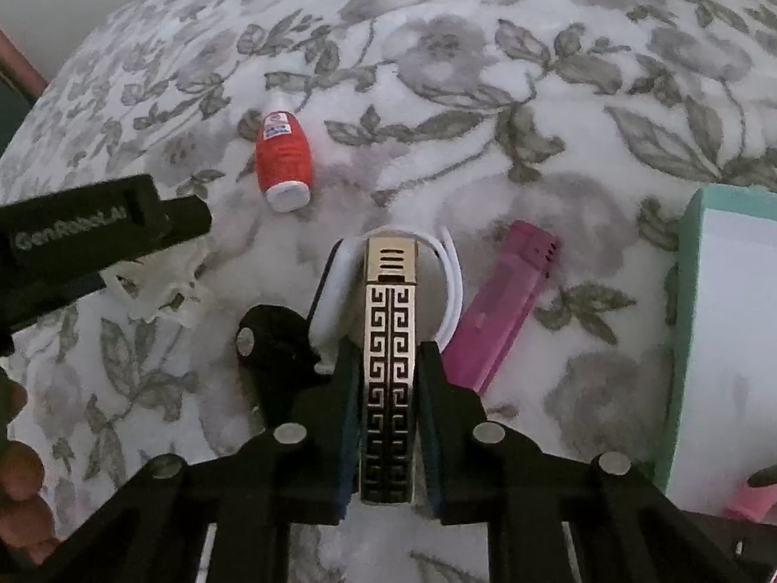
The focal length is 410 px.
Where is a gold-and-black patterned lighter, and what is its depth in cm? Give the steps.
Position in the image: (387, 358)
Edge pixels: (363, 369), (414, 371)
Size in the image = √((414 − 363)² + (371 − 369)²) = 51 px
True size ≈ 1.4 cm
Distance = focal length × true size / size in the image = 410 × 1.4 / 51 = 11.3 cm
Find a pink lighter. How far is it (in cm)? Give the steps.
Position in the image: (505, 304)
Edge pixels: (475, 294), (524, 320)
Size in the image = √((524 − 475)² + (320 − 294)²) = 55 px
True size ≈ 2.0 cm
Distance = focal length × true size / size in the image = 410 × 2.0 / 55 = 14.9 cm
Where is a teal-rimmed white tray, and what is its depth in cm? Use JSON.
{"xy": [685, 309], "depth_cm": 10.5}
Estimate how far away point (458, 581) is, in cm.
10.6
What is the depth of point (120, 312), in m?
0.20
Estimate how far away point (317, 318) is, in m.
0.13
